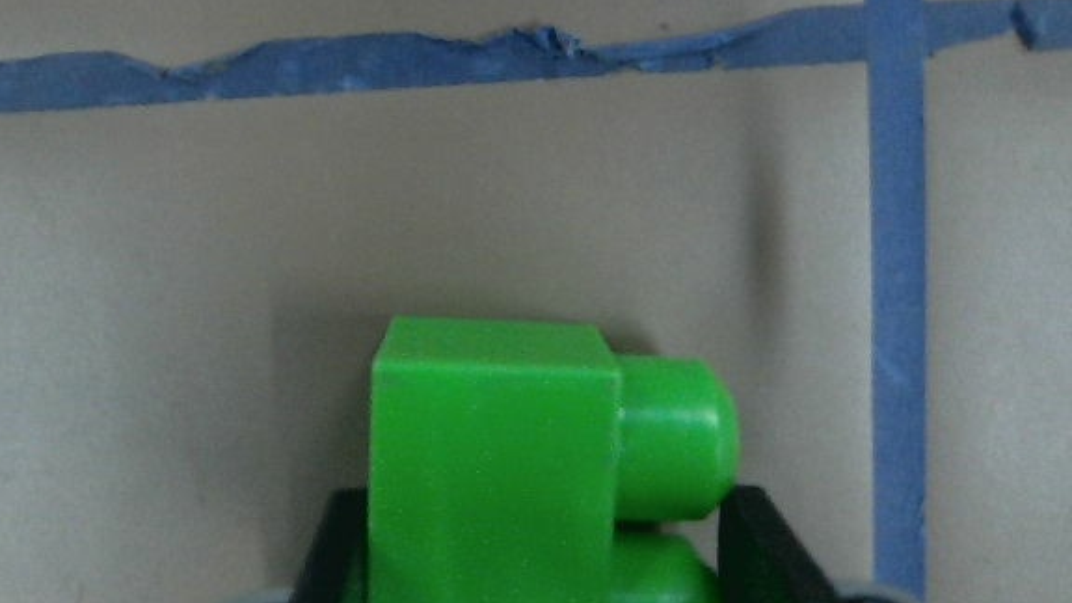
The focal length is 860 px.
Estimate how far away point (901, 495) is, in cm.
16.3
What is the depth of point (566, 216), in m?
0.158
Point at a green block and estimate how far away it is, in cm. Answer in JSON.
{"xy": [523, 438], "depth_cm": 12.8}
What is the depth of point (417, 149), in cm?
15.7
